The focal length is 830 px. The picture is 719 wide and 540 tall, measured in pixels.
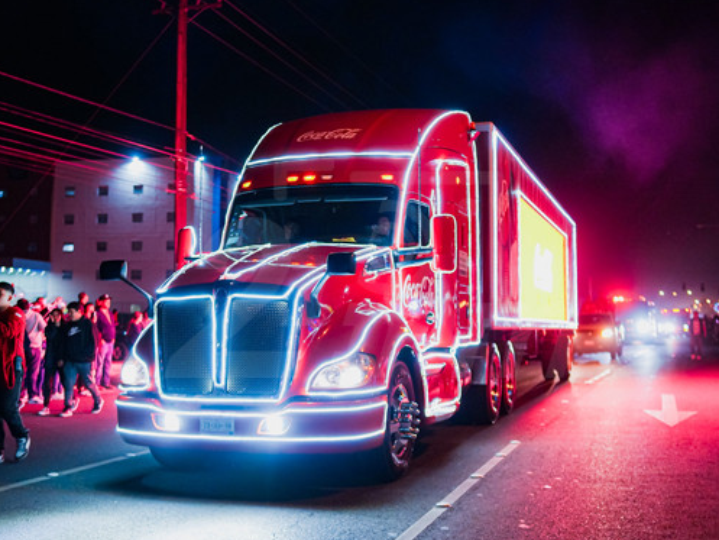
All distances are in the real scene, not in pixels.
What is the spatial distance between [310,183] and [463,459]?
3.43m

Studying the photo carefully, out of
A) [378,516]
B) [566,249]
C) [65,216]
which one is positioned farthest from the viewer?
[65,216]

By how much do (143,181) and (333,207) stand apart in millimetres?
64493

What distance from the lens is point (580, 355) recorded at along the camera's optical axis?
35.4m

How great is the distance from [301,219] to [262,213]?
1.74 feet

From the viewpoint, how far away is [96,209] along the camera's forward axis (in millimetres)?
72344

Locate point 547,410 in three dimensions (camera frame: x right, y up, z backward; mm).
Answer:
(3143, -2345, -13810)

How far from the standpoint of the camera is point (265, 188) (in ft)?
30.3

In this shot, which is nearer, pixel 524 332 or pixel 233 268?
pixel 233 268

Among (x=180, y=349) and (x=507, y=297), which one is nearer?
(x=180, y=349)

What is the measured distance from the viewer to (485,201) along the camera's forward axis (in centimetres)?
1111

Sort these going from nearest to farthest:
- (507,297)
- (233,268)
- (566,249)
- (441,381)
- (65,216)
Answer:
(233,268), (441,381), (507,297), (566,249), (65,216)

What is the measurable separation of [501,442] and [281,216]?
3.98 meters

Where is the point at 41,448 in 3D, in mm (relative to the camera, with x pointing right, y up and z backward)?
(-3779, -2113, -9968)

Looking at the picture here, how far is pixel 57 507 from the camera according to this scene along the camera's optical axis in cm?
677

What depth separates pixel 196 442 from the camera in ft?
23.2

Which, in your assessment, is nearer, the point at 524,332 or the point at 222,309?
the point at 222,309

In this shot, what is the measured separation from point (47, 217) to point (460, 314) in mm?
74582

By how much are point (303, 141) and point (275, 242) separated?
4.91ft

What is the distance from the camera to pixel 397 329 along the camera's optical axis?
7.79m

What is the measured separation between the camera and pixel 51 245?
75158 millimetres

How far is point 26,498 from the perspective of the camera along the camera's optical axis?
709 cm

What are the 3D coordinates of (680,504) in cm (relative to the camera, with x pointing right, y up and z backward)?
(269, -196, -689)
